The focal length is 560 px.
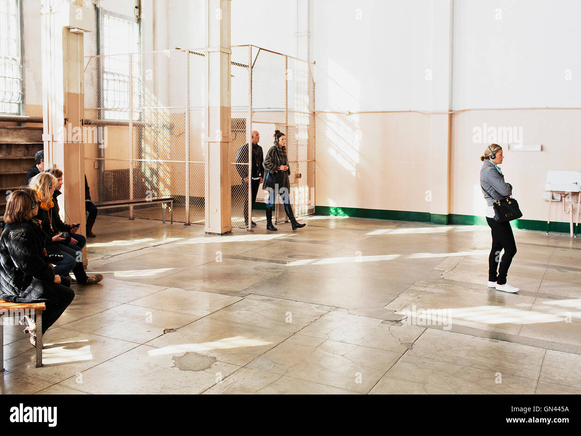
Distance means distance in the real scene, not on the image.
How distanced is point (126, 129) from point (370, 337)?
10752 millimetres

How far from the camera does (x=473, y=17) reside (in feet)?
38.0

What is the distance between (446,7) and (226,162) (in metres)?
5.69

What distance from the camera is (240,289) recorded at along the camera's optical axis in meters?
6.83

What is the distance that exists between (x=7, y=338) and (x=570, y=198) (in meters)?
10.0

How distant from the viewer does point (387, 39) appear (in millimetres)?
12317

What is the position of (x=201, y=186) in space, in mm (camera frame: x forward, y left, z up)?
(14925, 2402, 851)

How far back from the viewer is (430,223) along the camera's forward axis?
40.5 feet

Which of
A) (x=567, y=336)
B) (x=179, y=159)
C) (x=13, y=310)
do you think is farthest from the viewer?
(x=179, y=159)

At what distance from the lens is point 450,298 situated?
21.5 feet

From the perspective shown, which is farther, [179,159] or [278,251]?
[179,159]

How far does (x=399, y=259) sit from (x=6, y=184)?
802 cm

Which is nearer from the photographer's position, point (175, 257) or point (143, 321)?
point (143, 321)

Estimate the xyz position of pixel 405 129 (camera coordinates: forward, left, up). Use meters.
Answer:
(12.39, -2.56, 1.96)

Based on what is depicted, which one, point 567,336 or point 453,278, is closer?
point 567,336

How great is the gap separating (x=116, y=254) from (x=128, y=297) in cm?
253

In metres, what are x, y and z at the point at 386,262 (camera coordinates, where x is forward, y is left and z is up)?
(8.46, -1.46, -0.67)

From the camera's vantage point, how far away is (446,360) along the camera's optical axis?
4.67 metres

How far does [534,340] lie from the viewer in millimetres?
5177

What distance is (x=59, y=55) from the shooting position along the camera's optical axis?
23.6 ft

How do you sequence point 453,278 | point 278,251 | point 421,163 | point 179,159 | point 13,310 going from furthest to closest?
point 179,159 > point 421,163 > point 278,251 > point 453,278 > point 13,310

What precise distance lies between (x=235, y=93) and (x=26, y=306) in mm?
10664

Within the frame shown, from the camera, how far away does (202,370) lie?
4393 millimetres
